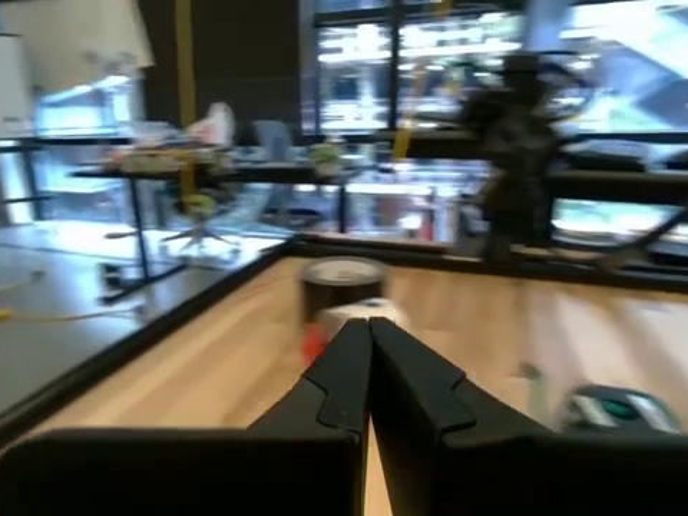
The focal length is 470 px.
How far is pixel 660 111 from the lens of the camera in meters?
3.096

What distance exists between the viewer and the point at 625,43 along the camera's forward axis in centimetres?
306.0

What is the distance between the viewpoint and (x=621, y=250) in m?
0.701

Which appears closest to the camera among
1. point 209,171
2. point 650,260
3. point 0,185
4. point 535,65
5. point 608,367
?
point 608,367

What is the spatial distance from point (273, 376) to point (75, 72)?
4698 millimetres

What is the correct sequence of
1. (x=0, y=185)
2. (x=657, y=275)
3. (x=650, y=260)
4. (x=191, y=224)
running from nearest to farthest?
1. (x=657, y=275)
2. (x=650, y=260)
3. (x=191, y=224)
4. (x=0, y=185)

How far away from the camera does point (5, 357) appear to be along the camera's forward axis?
7.413ft

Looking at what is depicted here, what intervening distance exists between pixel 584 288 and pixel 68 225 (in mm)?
5179

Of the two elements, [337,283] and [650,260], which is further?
[650,260]

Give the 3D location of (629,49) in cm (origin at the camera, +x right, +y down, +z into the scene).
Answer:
(182.8, -133.7, 305.8)

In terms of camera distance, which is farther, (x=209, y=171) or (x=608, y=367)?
(x=209, y=171)

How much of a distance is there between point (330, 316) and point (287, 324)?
185mm

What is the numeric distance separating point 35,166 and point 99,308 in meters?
2.674

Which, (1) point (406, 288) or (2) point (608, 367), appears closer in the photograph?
(2) point (608, 367)

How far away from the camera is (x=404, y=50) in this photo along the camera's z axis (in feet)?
10.626

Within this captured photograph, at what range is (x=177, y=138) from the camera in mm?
2705

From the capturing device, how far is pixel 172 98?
3897mm

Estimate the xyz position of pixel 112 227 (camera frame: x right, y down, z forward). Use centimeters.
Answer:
(-230.9, -30.7, 449.4)

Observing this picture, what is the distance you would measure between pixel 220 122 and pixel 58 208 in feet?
7.494

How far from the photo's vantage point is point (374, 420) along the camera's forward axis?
0.309 feet

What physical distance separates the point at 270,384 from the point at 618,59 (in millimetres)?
3520

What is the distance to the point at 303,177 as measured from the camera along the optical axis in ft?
7.437

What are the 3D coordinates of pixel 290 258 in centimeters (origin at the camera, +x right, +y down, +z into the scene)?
(-10.0, 0.2, 85.1)
